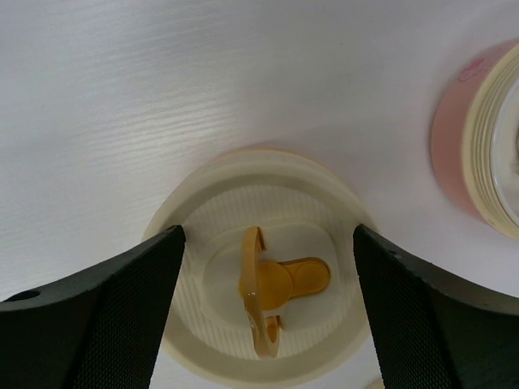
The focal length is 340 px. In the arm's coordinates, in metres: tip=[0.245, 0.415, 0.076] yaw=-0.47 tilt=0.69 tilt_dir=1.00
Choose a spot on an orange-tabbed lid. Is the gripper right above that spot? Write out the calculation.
Orange-tabbed lid: at (214, 218)
Going straight down, the gripper lands at: (265, 231)
Offset right in the picture ≈ -0.022 m
Offset up in the picture ≈ 0.006 m
Picture right, in the arm's axes = (cos(yaw), sin(yaw)) = (cos(-0.47), sin(-0.47)) = (0.892, -0.453)
Picture up, in the arm's axes = (-sin(yaw), cos(yaw)) = (0.453, 0.892)
Move = offset right × picture right + offset up × picture up = -0.022 × (0.892, -0.453) + 0.006 × (0.453, 0.892) = (-0.017, 0.015) m
Goal = tip + move = (0.245, 0.415) + (-0.017, 0.015) = (0.228, 0.430) m
Distance to move = √((-0.017)² + 0.015²) = 0.023 m
Lined up (within 0.02 m)? 0.023 ≥ 0.02, so no
